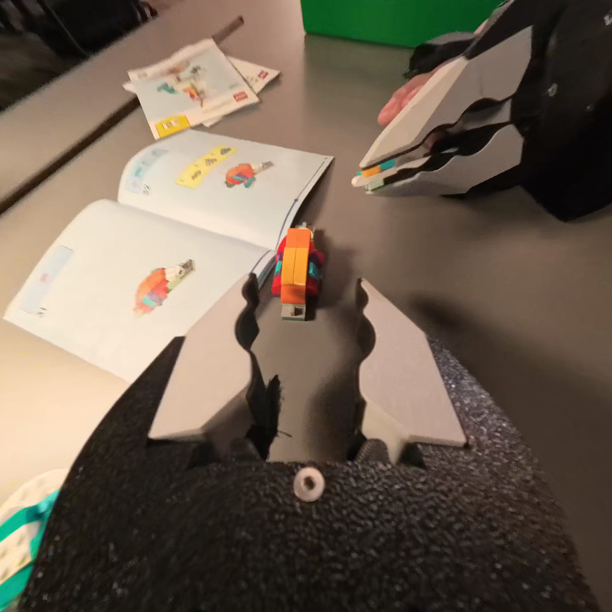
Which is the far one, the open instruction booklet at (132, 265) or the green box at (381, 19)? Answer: the green box
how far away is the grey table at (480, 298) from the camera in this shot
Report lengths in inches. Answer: 6.9in
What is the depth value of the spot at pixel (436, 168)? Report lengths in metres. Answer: 0.141m
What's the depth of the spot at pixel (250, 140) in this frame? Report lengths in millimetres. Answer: 274mm
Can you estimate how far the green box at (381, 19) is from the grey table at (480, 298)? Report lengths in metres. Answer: 0.386m
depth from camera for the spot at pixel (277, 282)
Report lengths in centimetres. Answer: 17.2cm
